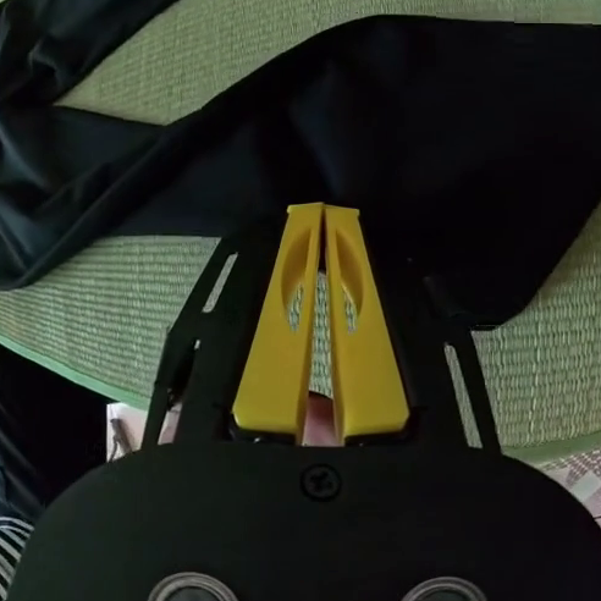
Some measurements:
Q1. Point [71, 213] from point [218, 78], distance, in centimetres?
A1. 15.5 centimetres.

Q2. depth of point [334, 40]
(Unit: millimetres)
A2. 147 millimetres.

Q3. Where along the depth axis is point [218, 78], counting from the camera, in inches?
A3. 7.2 inches.

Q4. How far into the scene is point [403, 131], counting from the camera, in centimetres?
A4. 14.5 centimetres.

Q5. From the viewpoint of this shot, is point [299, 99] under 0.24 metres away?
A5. Yes.

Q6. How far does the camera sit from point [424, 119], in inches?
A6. 5.6 inches.

